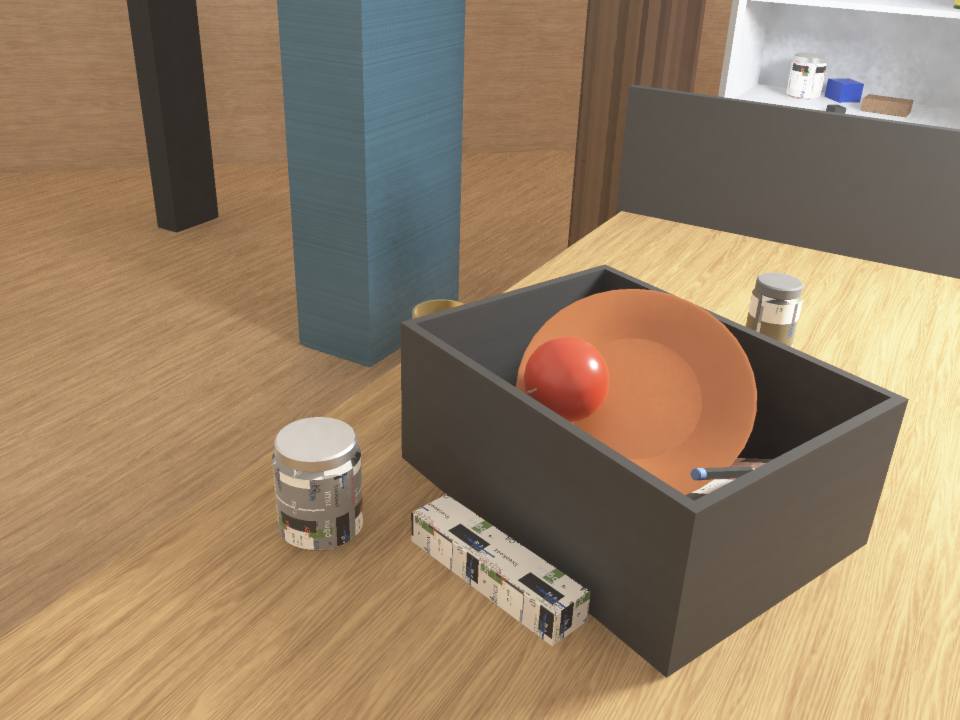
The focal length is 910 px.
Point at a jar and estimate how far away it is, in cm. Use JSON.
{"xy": [318, 483], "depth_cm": 84.4}
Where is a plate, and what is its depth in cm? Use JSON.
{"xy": [662, 381], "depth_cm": 92.2}
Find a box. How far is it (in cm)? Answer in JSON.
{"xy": [501, 569], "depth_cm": 81.8}
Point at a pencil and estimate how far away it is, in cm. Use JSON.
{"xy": [719, 473], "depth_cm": 81.1}
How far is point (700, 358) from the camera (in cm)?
92.6
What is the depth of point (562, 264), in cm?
157.8
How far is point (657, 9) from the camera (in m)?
2.348
